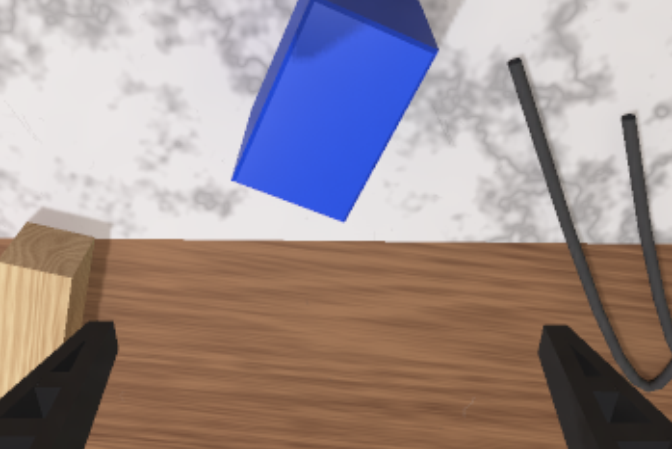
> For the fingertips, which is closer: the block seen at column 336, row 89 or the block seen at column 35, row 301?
block seen at column 336, row 89
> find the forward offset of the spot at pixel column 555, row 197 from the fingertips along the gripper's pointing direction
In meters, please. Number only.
0.134
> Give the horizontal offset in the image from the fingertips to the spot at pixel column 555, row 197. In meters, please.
0.095 to the right
